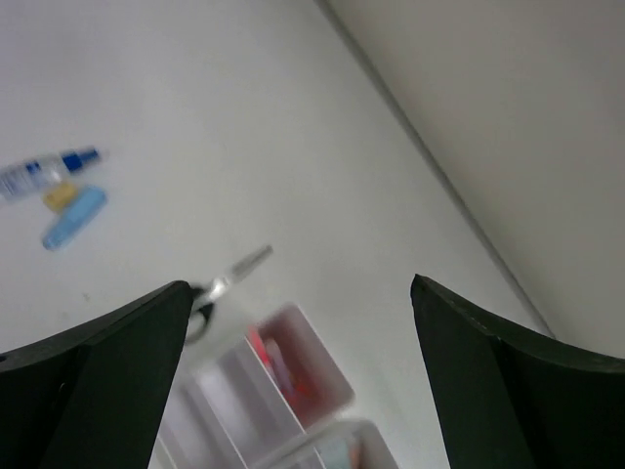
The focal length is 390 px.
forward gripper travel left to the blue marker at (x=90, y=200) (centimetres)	23.6
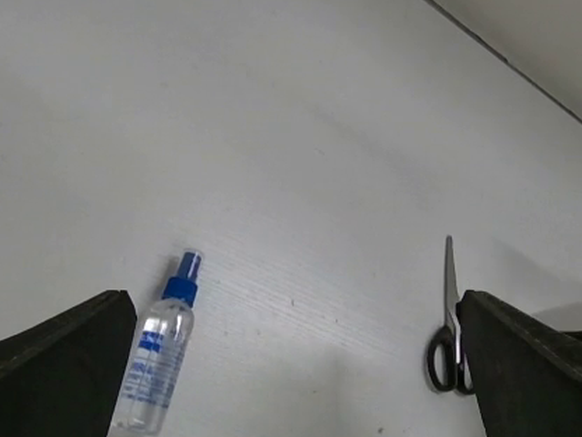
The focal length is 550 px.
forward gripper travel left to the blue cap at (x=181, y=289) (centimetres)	13.6
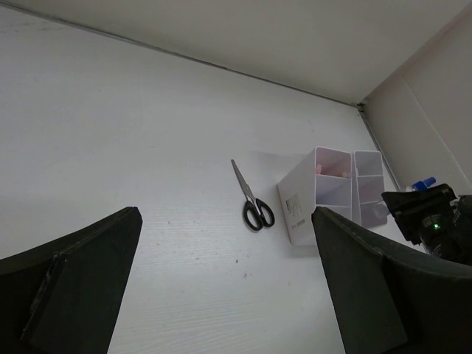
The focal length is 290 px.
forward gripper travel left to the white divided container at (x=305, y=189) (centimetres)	24.2
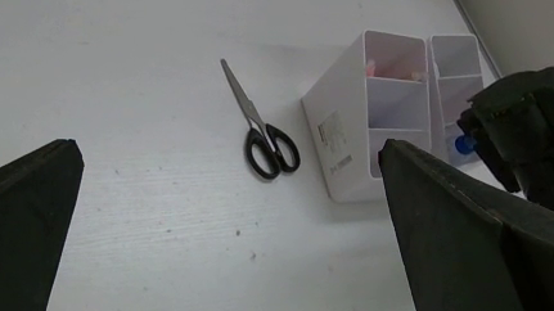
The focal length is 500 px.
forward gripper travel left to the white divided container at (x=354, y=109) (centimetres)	24.4
